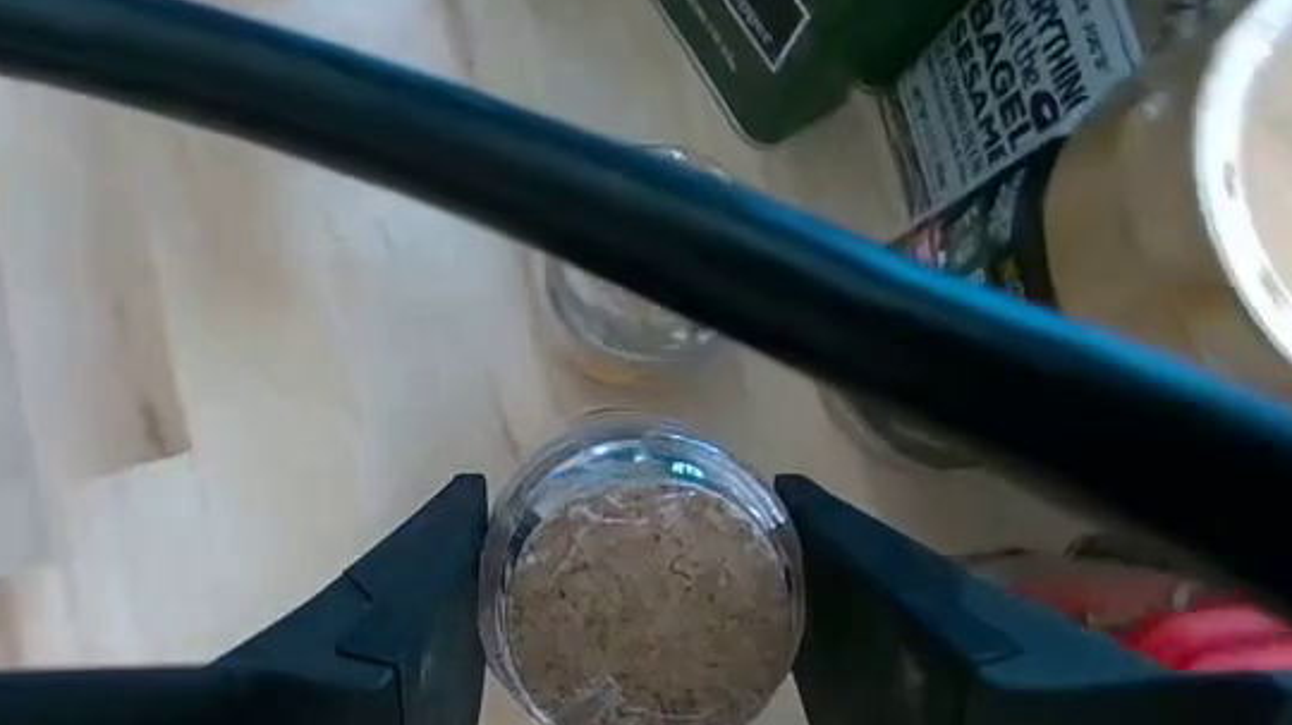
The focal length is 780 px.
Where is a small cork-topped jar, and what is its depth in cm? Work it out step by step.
Pixel: (644, 549)
Edge pixels: (495, 517), (790, 664)
Size in pixels = sqrt((790 - 495)**2 + (664 - 517)**2) = 330 px
Real size ~ 3.6 cm
Depth = focal length * real size / size in pixels = 780 * 3.6 / 330 = 8.5 cm
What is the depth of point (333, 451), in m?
0.227
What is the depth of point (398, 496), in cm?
22.6
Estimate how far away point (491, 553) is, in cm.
8.7
